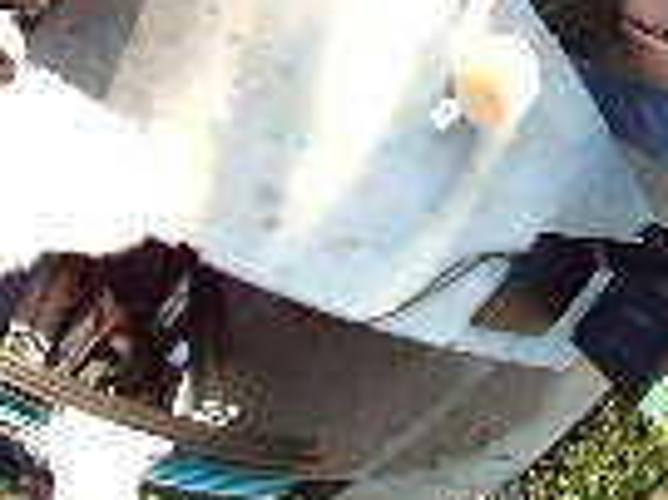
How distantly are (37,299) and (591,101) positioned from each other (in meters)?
0.941

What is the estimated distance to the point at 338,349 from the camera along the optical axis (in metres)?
1.559

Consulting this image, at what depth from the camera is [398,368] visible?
1.769 m

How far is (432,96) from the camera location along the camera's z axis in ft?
1.569

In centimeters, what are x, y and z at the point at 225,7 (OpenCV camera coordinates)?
(-12.5, -25.1, 33.4)

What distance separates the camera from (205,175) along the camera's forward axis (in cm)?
45.4

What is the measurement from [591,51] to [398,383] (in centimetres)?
168.1

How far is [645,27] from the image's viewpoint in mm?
445

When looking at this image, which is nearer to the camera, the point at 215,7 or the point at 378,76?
the point at 215,7

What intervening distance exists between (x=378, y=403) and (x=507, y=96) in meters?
1.759

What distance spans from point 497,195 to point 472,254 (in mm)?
123

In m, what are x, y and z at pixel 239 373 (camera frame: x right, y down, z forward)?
(-0.352, 0.495, 1.488)

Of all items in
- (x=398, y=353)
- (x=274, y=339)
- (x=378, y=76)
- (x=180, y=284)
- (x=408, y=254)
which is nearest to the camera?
(x=378, y=76)

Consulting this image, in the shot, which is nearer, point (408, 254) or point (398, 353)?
point (408, 254)

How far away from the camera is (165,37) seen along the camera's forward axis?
33.7cm

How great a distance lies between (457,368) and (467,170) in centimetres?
163.1

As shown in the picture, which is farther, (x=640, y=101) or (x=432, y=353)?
(x=432, y=353)

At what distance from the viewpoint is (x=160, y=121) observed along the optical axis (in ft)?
1.297

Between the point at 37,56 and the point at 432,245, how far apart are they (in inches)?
24.91

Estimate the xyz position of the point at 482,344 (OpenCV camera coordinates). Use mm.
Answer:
(349, 247, 911)

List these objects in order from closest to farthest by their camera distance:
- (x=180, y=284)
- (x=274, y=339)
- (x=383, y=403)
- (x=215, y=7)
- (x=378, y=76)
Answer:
(x=215, y=7), (x=378, y=76), (x=180, y=284), (x=274, y=339), (x=383, y=403)

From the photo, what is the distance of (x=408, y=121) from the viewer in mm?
489

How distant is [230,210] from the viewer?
496 mm
